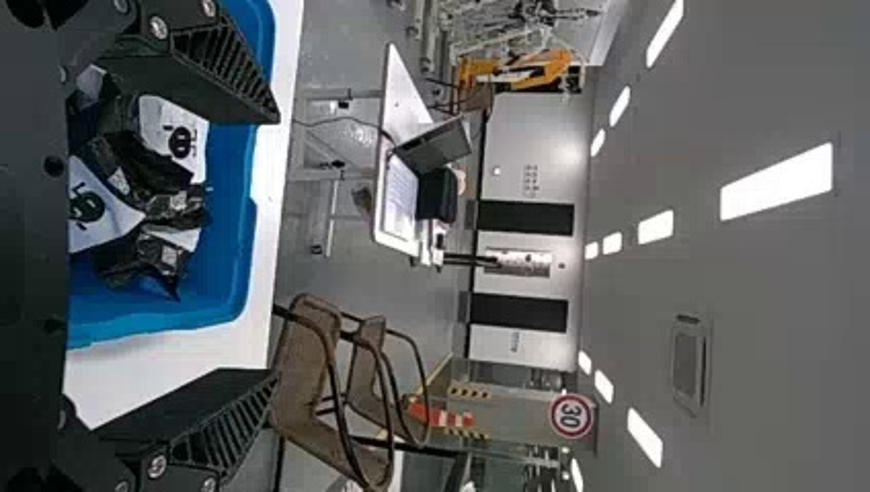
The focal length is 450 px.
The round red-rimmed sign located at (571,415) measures 0.46 m across.
